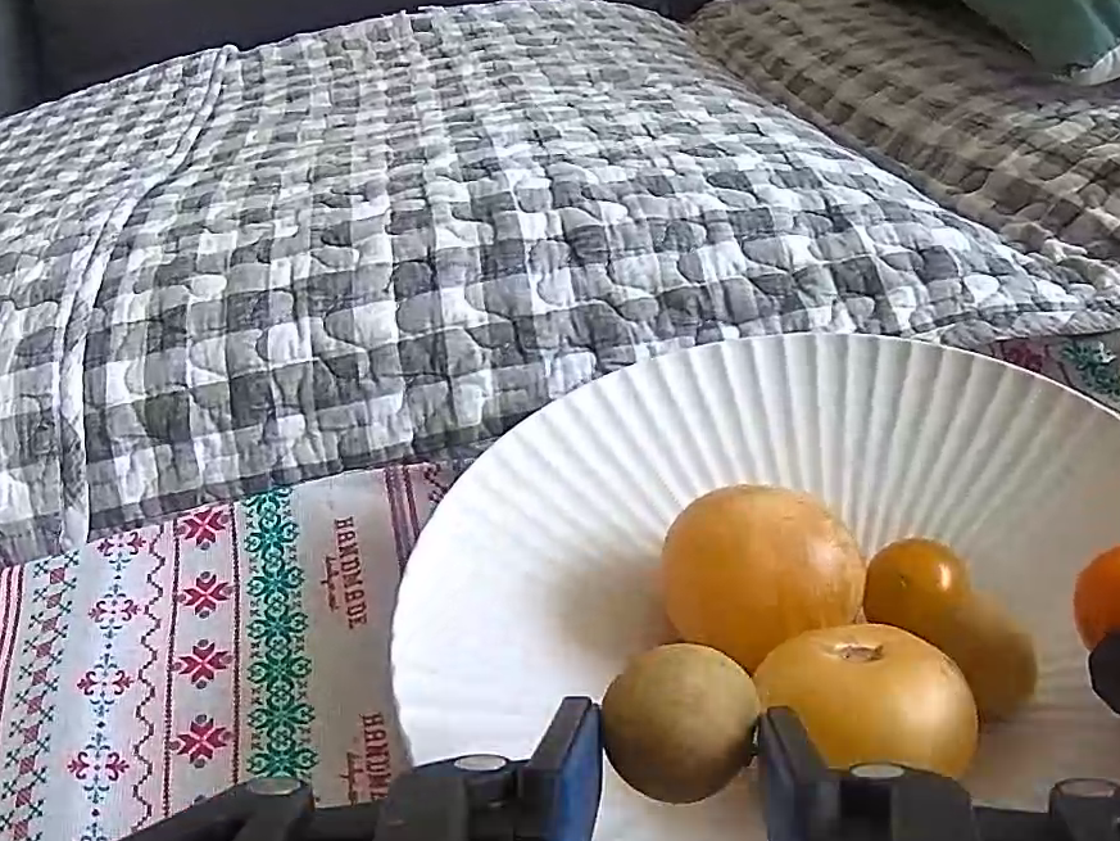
Compared with the small round brownish fruit at column 680, row 738, the white plate at column 834, row 411 is, in distance from the camera, farther.
the depth move for the patterned cloth at column 0, row 652 to reach the small round brownish fruit at column 680, row 738, relative to the camera, is closer
Carrying the white plate at column 834, row 411 to the patterned cloth at column 0, row 652 means a horizontal move to the left in the frame.
